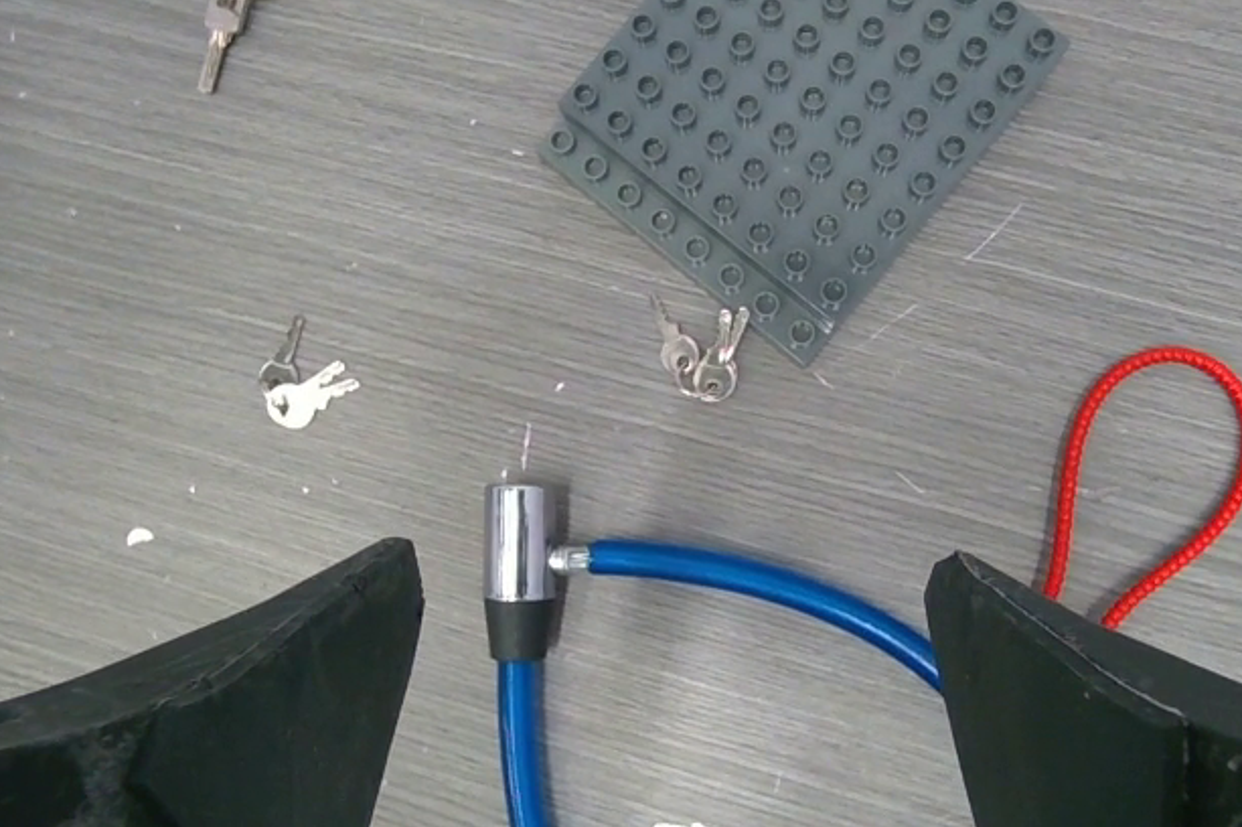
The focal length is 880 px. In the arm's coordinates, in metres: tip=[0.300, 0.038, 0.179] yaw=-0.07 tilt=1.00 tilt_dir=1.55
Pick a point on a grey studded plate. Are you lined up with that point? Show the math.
Grey studded plate: at (809, 148)
Spot straight below the gripper: (715, 566)
Gap right in the image ≈ 0.033 m
Gap up in the image ≈ 0.145 m
Image right, in the arm's axes = (cos(yaw), sin(yaw)) = (cos(-0.07), sin(-0.07)) = (0.998, -0.070)
Image up, in the arm's axes = (-sin(yaw), cos(yaw)) = (0.070, 0.998)
Move = gap right × image right + gap up × image up = 0.033 × (0.998, -0.070) + 0.145 × (0.070, 0.998) = (0.043, 0.142) m
New position = tip + move = (0.300, 0.038) + (0.043, 0.142) = (0.343, 0.180) m
Distance to move = √(0.043² + 0.142²) = 0.148 m
Lined up (within 0.02 m)? 0.148 ≥ 0.02, so no
